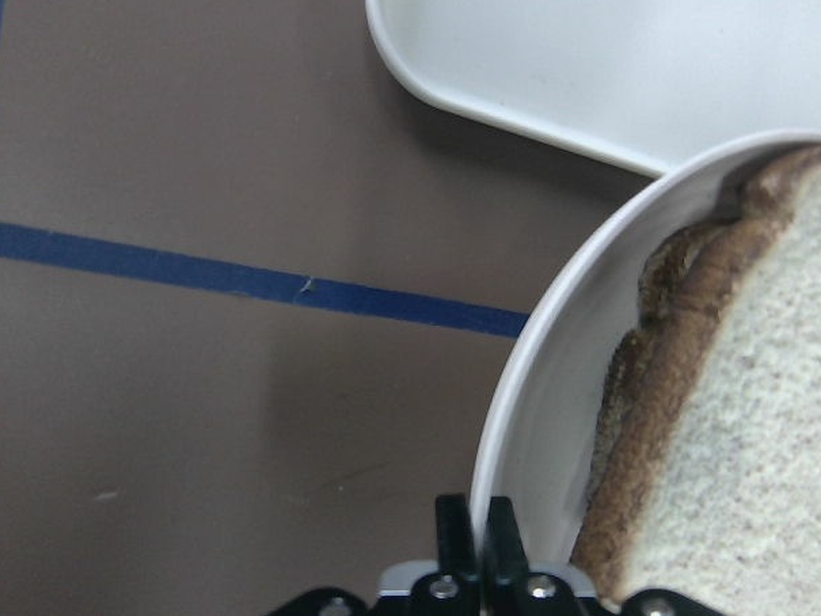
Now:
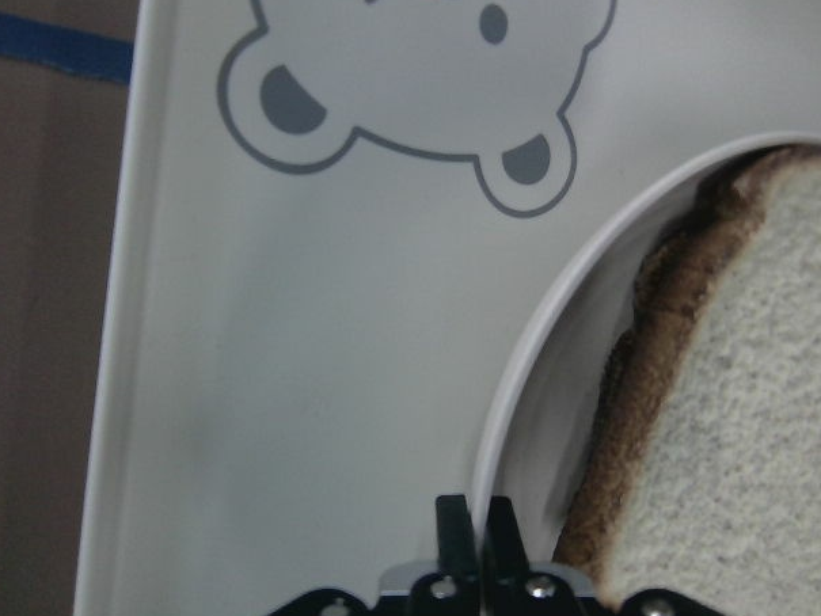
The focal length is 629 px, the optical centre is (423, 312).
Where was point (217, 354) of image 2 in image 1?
out of view
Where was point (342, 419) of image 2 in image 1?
out of view
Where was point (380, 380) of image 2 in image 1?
out of view
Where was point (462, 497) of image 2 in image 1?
on the gripper
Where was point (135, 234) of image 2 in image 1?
out of view
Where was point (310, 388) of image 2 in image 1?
out of view
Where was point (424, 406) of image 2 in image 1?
out of view
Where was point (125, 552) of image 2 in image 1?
out of view
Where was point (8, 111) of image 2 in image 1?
out of view
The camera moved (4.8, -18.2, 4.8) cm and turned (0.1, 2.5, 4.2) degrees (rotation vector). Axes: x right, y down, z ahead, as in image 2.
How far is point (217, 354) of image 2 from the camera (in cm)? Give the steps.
Match in image 1: out of view, so can't triangulate
Depth by eye ≈ 15.8 cm
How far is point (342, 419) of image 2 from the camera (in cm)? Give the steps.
Match in image 1: out of view, so can't triangulate
Depth by eye ≈ 17.4 cm
